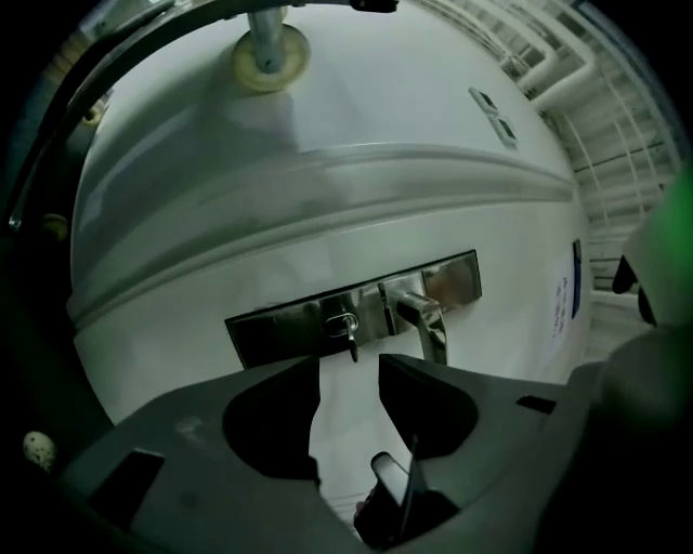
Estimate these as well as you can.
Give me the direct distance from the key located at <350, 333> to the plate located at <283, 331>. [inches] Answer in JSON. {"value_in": 2.8}
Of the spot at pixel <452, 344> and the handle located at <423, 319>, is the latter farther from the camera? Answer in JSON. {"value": false}
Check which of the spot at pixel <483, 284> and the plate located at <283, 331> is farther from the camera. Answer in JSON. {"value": "spot at pixel <483, 284>"}
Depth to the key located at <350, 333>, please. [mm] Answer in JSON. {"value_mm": 167}
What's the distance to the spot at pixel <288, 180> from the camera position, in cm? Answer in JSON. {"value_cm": 16.7}
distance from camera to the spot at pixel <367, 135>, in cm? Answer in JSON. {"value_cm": 18.2}
